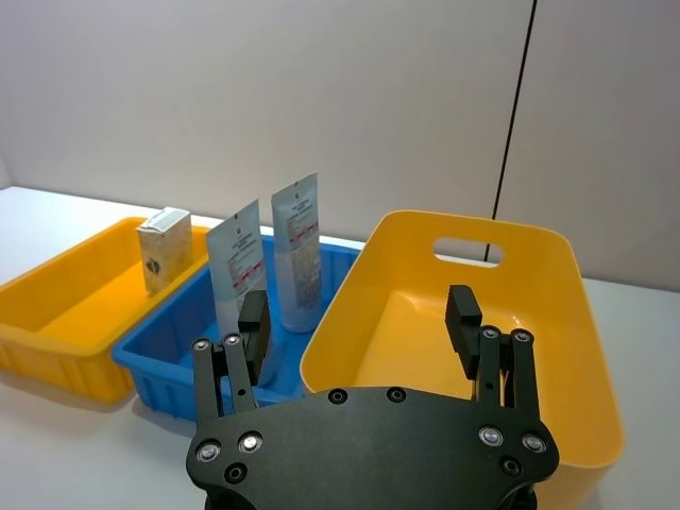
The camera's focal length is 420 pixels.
| closer one (the spot at 449,148, the spot at 292,371) | The spot at 292,371. |
| closer one (the spot at 232,274, the spot at 426,175) | The spot at 232,274. |
| closer one (the spot at 509,77, the spot at 199,96) | The spot at 509,77. |
| depth of the spot at 520,200 | 57.4 centimeters. |
